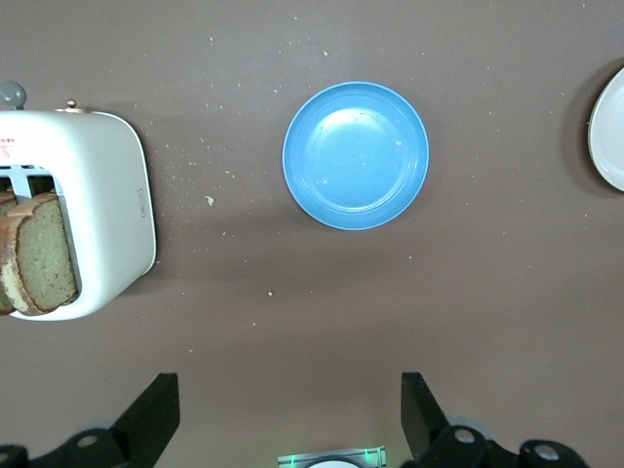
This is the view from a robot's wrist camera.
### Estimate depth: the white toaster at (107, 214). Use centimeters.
about 40.6 centimeters

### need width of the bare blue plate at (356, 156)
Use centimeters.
about 20.0 centimeters

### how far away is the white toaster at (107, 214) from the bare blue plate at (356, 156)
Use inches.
about 12.6 inches

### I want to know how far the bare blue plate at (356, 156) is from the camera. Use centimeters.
about 52.7 centimeters

